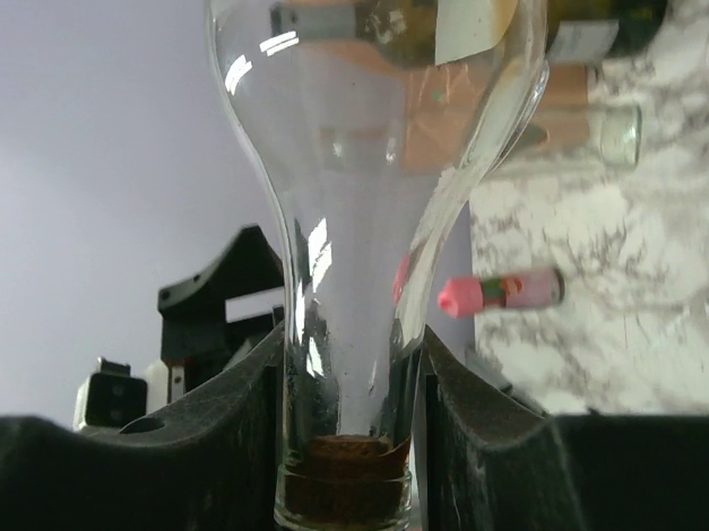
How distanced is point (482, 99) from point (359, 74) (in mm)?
27

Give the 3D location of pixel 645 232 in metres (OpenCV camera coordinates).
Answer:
(0.236, -0.027, 0.385)

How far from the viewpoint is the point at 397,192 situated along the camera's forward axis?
10.6 centimetres

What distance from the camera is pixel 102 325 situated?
79.8cm

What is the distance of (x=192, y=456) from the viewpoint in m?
0.057

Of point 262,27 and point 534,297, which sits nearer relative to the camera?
point 262,27

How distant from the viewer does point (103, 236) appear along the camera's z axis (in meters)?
0.782

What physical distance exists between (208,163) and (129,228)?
0.529ft

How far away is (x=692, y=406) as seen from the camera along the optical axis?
0.349 metres

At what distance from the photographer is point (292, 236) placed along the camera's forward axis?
0.367 feet

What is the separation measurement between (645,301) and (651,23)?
213 millimetres

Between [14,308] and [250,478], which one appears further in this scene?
[14,308]

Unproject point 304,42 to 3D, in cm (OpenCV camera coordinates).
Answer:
(-1.0, -4.4, 9.7)

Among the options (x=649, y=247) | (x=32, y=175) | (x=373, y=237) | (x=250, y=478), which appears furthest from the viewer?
(x=32, y=175)

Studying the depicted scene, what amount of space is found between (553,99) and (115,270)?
0.679 meters

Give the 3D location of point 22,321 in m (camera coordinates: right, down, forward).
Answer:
(-0.521, 0.088, 0.785)

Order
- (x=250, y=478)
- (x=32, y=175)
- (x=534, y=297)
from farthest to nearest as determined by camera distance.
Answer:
(x=32, y=175) > (x=534, y=297) > (x=250, y=478)

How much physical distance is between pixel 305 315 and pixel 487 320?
0.681 metres

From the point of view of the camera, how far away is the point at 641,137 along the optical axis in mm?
380

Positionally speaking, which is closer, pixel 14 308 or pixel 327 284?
pixel 327 284

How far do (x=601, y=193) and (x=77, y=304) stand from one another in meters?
0.762

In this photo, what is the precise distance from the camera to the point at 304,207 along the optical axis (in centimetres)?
10.8

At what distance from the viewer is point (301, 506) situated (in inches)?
4.33
